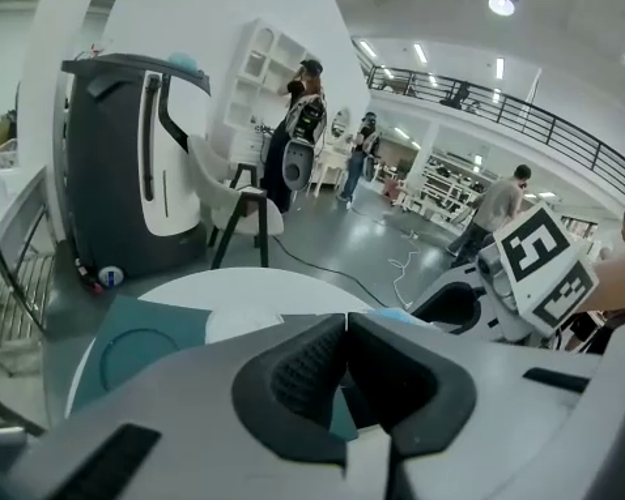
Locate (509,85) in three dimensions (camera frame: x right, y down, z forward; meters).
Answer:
(6.491, -5.413, 3.207)

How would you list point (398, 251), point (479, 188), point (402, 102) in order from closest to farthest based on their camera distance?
point (398, 251)
point (479, 188)
point (402, 102)

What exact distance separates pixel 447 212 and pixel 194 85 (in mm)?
5404

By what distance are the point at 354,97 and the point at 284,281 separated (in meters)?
3.924

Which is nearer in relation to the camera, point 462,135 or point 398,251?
point 398,251

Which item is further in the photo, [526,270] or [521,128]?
[521,128]

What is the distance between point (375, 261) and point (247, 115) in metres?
2.176

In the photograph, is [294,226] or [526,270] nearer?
[526,270]

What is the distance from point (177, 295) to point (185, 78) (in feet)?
3.086

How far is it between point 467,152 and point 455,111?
1380mm

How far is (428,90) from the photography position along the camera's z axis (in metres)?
4.040

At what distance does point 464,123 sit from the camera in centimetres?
346.1

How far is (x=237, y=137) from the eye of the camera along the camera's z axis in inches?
66.05

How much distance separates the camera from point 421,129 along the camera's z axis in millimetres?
4564

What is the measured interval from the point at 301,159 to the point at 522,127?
588.3cm

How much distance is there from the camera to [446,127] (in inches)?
150.17

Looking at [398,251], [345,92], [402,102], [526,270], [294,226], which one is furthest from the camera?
[402,102]

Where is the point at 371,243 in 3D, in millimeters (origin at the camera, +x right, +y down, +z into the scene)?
(737, -71, 2397)

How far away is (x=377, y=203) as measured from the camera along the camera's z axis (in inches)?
168.35

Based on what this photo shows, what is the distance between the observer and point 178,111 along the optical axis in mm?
691

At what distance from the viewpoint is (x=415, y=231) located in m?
3.314

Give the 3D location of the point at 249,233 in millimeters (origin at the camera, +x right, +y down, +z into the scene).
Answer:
(-311, -78, 967)

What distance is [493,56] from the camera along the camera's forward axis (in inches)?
112.15
